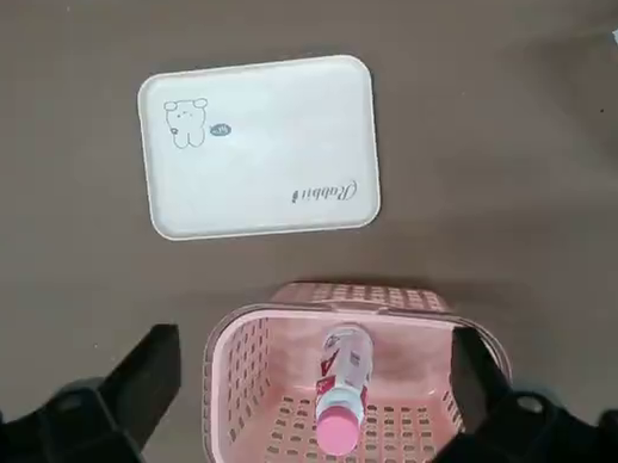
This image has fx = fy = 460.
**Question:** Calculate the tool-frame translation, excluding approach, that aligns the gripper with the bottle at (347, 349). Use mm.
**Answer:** To center the bottle at (347, 349) on the tool axis, the gripper moves 7 mm to the right and 187 mm down.

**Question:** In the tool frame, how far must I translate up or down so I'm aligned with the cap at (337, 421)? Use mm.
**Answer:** The gripper's vertical error to the cap at (337, 421), expressed in its own frame, is 199 mm down.

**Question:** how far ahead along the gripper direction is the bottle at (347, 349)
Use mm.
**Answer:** Along the gripper's pointing direction, the bottle at (347, 349) lies ahead of the fingertips by 356 mm.

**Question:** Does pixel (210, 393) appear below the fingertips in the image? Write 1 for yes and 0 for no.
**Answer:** 1.

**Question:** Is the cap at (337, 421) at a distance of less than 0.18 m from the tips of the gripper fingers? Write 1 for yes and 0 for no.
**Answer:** 0

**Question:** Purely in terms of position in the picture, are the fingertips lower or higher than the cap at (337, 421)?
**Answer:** In the picture, the fingertips appear higher than the cap at (337, 421).

